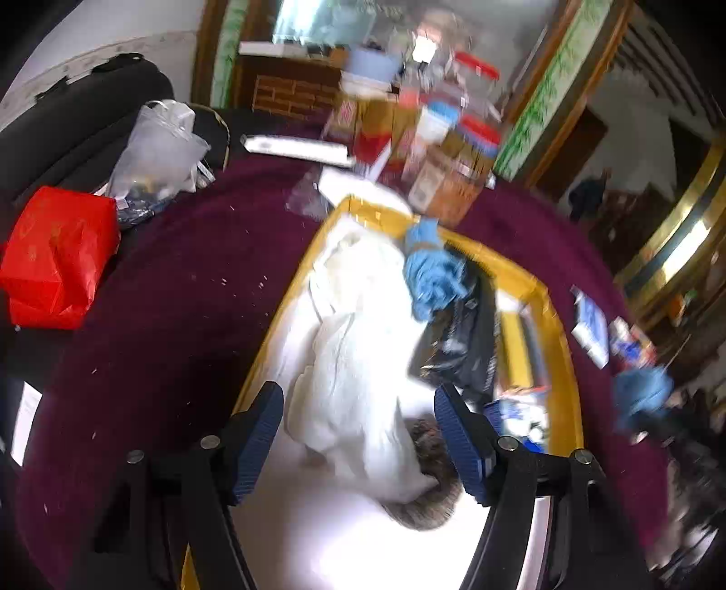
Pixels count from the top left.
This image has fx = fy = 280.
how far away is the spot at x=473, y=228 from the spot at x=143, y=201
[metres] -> roughly 0.818 m
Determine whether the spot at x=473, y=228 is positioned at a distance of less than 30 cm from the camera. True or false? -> false
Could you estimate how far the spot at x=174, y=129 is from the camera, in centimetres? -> roughly 48.4 cm
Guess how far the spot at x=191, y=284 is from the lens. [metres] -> roughly 0.174 m
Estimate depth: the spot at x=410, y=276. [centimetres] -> roughly 20.2 cm
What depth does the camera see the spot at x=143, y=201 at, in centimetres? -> roughly 56.3 cm
